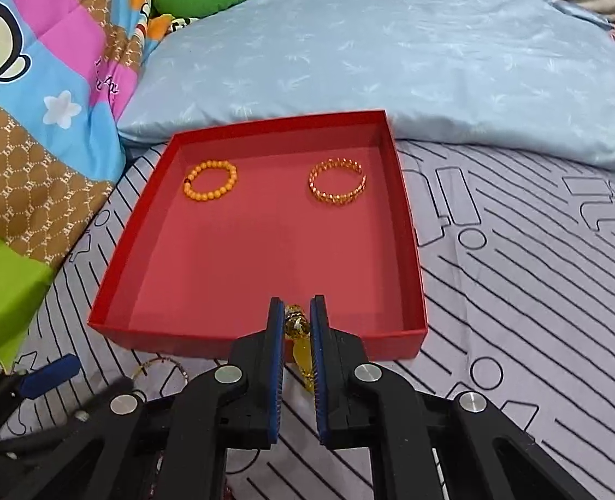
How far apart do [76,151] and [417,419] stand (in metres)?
0.499

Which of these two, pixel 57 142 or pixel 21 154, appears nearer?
pixel 21 154

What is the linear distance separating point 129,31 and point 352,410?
78.3 cm

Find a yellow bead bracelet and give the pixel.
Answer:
(300, 350)

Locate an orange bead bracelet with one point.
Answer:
(212,182)

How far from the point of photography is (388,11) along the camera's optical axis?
56.9cm

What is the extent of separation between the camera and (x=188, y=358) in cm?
24.4

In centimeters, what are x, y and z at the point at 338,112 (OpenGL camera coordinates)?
(3.3, 13.9, -32.5)

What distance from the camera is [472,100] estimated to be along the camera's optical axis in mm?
337

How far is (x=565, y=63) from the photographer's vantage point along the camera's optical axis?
39.5 centimetres

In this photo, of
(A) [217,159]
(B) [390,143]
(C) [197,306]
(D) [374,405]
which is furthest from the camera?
(A) [217,159]

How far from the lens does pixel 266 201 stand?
13.03 inches

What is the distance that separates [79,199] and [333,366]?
424 millimetres

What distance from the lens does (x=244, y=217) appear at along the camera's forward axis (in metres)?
0.322

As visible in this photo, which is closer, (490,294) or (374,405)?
(374,405)

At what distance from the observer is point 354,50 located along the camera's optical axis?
44.9 cm

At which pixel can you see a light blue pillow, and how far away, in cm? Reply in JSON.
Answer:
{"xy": [433, 66], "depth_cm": 39.5}

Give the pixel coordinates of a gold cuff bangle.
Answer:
[336,182]

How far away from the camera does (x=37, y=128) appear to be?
32.8 cm

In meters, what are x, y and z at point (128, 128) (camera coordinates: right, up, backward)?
(-0.260, 0.173, -0.419)

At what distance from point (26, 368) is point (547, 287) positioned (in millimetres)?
495

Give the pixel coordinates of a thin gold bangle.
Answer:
(158,369)

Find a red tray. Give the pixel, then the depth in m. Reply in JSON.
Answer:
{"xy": [247, 259], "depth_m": 0.293}
